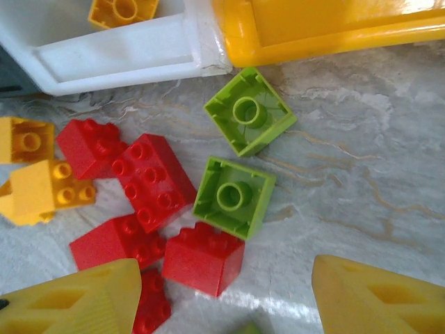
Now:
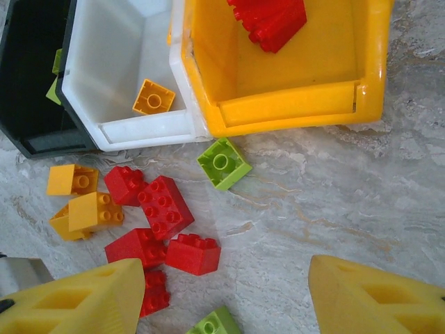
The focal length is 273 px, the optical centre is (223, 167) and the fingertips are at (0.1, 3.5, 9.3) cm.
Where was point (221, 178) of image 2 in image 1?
[246, 138]
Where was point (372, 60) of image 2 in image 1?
out of view
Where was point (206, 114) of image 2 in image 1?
[224, 21]
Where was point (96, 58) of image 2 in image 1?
out of view
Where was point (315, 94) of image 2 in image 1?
out of view
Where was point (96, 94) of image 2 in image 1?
[21, 0]
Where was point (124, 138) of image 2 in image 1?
[79, 72]
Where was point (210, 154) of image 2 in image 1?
[226, 97]
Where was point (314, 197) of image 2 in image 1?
[405, 169]
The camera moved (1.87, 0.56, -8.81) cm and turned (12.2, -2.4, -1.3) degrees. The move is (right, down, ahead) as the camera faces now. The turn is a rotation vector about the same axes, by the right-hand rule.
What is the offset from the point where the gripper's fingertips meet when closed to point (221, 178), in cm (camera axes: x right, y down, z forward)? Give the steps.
Same point in image 1: (246, 138)
Lens distortion: small
Without the rotation = (246, 138) rotated by (-12.2, 2.4, 1.3) degrees = (258, 197)
Disparity in x = 258 − 221 = 37 px
Pixels from centre = 258 − 223 = 35 px
Depth = (focal length × move right − pixels from centre × move ahead) ÷ disparity = (273 × 1.87 − 35 × (-8.81)) ÷ 37 = (510.51 − (-308.35)) ÷ 37 = 818.86 ÷ 37 = 22.1 cm
Right of the camera = (x − centre x) × depth ÷ focal length = (221 − 223) × 22.1 ÷ 273 = -0.2 cm
Down from the camera = (y − centre y) × depth ÷ focal length = (178 − 167) × 22.1 ÷ 273 = 0.9 cm
From the fingertips = (right, down, depth) − fingertips = (-0.2, 0.9, 22.1) − (0.1, 3.5, 9.3) = (-0.3, -2.6, 12.8) cm
Between the fingers? no
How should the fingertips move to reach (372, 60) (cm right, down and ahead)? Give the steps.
Same point in image 1: out of view, so can't triangulate
Estimated depth ≈ 14.9 cm
Right of the camera = (x − centre x) × depth ÷ focal length = (372 − 223) × 14.9 ÷ 273 = 8.1 cm
Down from the camera = (y − centre y) × depth ÷ focal length = (60 − 167) × 14.9 ÷ 273 = -5.8 cm
From the fingertips = (right, down, depth) − fingertips = (8.1, -5.8, 14.9) − (0.1, 3.5, 9.3) = (8.0, -9.3, 5.6) cm
Between the fingers? no
